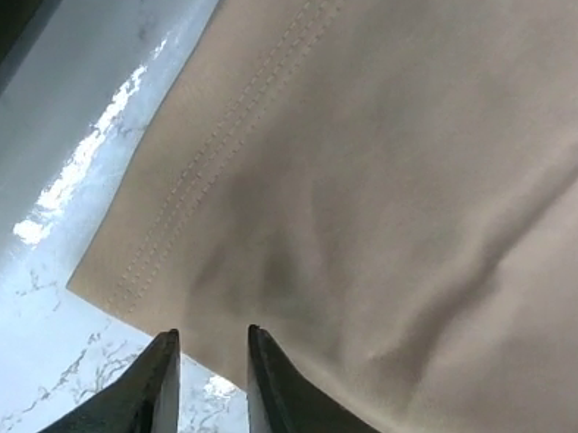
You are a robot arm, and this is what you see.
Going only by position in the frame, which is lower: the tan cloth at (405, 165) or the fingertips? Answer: In the frame, the fingertips appear lower than the tan cloth at (405, 165).
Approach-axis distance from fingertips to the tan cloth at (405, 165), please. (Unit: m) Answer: Measured along the approach axis, the fingertips are short of the tan cloth at (405, 165) by 0.038 meters.
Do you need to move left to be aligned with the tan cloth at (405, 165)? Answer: Nope
